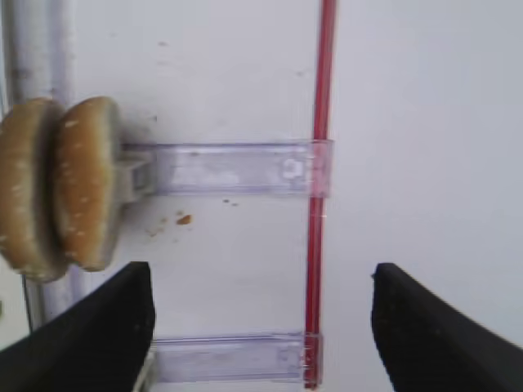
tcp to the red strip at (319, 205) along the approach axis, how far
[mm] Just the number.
145
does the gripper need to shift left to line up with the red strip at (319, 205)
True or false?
False
